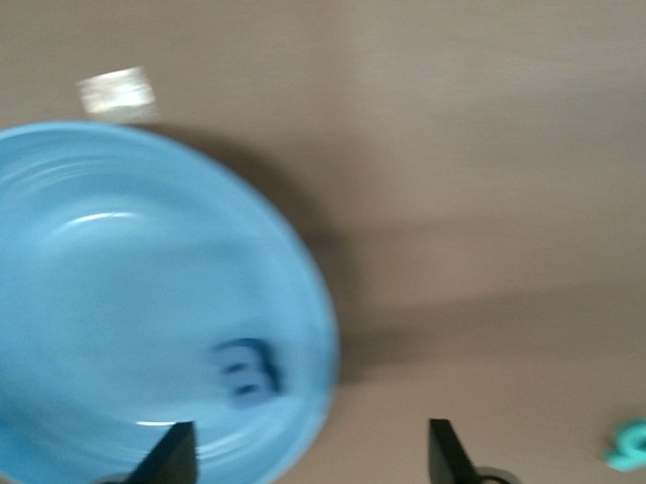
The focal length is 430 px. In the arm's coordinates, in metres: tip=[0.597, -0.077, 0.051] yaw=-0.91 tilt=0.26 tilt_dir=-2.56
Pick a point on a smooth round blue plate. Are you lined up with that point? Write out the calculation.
Smooth round blue plate: pixel (83, 298)
Where the gripper would land: (319, 378)
Offset right in the image ≈ -0.114 m
Offset up in the image ≈ 0.034 m
Image right, in the arm's axes = (cos(yaw), sin(yaw)) = (cos(-0.91), sin(-0.91)) = (0.614, -0.790)
Image up, in the arm's axes = (-sin(yaw), cos(yaw)) = (0.790, 0.614)
Move = offset right × image right + offset up × image up = -0.114 × (0.614, -0.790) + 0.034 × (0.790, 0.614) = (-0.043, 0.111) m
New position = tip + move = (0.597, -0.077) + (-0.043, 0.111) = (0.554, 0.034) m
Distance to move = √((-0.043)² + 0.111²) = 0.119 m
Lined up (within 0.02 m)? 0.119 ≥ 0.02, so no
